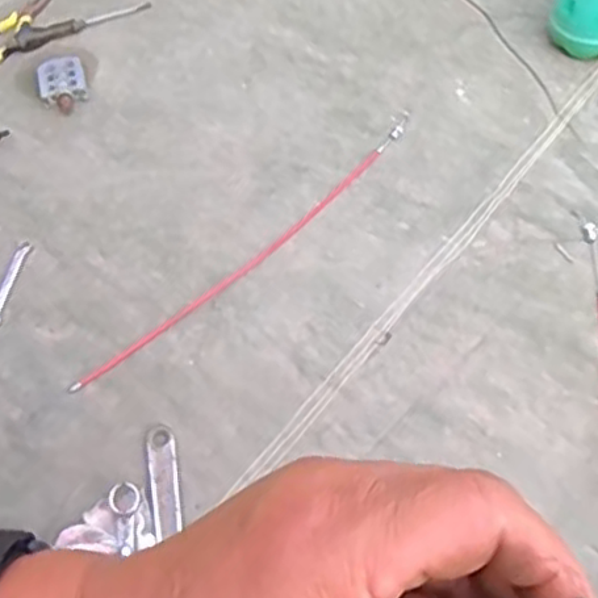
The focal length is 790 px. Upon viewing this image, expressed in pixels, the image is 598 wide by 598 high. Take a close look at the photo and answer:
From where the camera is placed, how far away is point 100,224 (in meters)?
1.021

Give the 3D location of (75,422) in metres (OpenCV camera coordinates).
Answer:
(-0.248, 0.137, 0.862)

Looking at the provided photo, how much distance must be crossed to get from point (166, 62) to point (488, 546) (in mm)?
1080

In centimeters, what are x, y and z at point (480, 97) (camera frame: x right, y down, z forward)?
(25.8, -28.8, 114.9)

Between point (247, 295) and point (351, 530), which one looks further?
point (247, 295)

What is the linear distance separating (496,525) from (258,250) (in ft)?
2.684

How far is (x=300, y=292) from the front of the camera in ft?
3.153

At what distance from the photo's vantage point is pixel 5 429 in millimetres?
852

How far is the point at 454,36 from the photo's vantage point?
3.991 ft

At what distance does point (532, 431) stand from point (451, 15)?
2.244ft

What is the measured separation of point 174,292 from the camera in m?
0.960

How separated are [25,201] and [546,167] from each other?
70.1cm

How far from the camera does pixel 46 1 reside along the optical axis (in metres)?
1.230

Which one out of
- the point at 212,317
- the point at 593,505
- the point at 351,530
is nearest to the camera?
the point at 351,530

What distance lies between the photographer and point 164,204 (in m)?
1.032

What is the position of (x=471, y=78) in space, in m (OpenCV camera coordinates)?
(0.250, -0.323, 1.171)

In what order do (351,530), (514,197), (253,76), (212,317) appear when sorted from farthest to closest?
1. (253,76)
2. (514,197)
3. (212,317)
4. (351,530)

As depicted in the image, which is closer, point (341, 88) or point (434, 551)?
point (434, 551)

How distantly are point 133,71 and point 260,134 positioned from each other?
222 millimetres

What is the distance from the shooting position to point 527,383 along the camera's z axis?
91.7 centimetres

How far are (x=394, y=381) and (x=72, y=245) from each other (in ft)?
1.454

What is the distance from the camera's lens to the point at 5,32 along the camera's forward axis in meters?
1.182

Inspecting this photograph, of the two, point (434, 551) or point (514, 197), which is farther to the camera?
point (514, 197)
